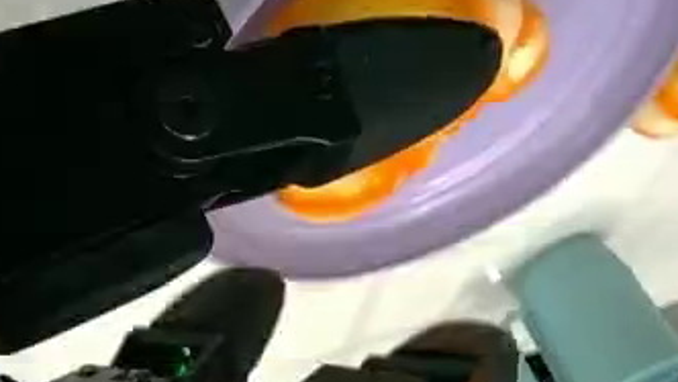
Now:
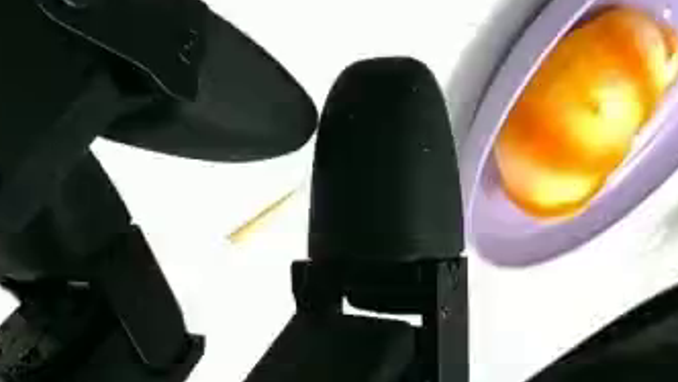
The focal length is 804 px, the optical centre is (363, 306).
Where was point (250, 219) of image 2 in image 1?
out of view
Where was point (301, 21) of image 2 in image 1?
out of view
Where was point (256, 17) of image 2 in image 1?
out of view
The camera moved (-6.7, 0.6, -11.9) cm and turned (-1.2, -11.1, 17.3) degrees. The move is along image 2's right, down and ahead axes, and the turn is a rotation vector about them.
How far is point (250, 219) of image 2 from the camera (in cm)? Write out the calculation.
In image 1: out of view, so can't triangulate
Depth by eye ≈ 31.4 cm
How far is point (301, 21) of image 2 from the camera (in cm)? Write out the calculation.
In image 1: out of view, so can't triangulate
Depth by eye ≈ 26.0 cm
